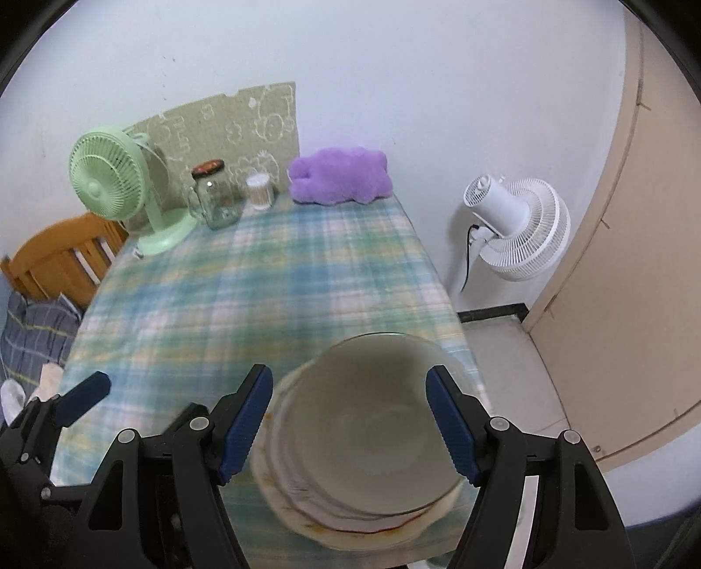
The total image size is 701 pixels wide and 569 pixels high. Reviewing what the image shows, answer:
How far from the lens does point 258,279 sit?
0.42 meters

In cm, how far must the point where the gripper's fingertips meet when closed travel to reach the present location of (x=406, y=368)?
7.5

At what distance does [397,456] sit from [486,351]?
1168 mm

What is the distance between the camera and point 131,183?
33.2 centimetres

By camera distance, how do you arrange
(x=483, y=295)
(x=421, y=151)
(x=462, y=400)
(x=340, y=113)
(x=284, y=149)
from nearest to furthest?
(x=462, y=400), (x=340, y=113), (x=284, y=149), (x=421, y=151), (x=483, y=295)

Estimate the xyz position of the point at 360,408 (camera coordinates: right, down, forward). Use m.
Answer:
(0.009, 0.078, 0.183)

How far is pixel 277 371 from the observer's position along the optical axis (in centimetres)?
31.9

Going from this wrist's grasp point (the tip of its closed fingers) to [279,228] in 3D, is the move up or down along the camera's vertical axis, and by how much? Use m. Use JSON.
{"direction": "up", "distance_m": 0.179}

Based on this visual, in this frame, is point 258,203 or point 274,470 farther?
point 258,203

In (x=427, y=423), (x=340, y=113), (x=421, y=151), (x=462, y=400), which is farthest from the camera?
(x=421, y=151)

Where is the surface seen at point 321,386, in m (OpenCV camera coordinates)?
(-0.019, 0.060, 0.180)

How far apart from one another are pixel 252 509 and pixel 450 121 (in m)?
0.81

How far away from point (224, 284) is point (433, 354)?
14.22 inches

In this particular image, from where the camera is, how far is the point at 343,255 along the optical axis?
1.509 feet

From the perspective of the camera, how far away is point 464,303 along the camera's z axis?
3.710 feet

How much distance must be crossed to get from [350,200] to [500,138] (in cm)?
47.0

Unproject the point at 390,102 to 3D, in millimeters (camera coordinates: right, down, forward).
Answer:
(95, -447, 487)

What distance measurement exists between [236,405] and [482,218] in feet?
2.10

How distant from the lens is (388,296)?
1.307 feet

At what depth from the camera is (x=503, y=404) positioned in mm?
970

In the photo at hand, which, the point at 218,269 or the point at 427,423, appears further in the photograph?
the point at 218,269

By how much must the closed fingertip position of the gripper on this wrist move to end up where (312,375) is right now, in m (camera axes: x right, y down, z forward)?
(-0.026, 0.016, 0.051)

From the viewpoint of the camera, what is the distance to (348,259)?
452mm

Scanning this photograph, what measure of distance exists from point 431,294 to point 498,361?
95.7cm

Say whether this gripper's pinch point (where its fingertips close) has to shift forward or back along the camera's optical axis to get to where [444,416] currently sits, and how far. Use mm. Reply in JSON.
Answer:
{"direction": "back", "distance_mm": 39}

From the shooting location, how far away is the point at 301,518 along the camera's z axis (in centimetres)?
17.4

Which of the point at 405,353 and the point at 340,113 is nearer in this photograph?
the point at 405,353
